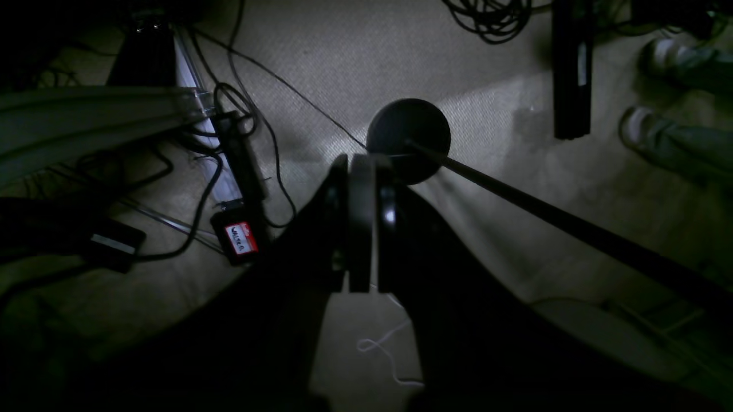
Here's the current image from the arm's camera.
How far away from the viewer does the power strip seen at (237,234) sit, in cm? 72.0 cm
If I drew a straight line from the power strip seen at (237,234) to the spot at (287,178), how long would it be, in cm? 17.9 cm
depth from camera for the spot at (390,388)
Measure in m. 1.141 m
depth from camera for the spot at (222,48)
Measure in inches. 25.8 in
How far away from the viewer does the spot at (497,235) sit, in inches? 39.1 in
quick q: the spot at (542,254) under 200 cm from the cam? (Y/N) Y
